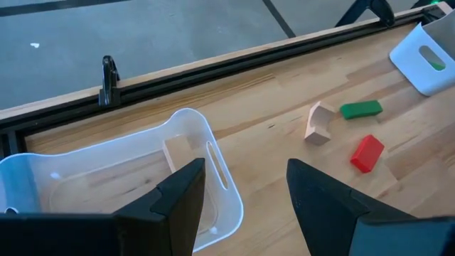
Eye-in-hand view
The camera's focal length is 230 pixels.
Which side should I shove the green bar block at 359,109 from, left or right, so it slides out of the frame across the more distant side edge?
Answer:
right
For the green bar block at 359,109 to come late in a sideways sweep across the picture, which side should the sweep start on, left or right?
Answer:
left
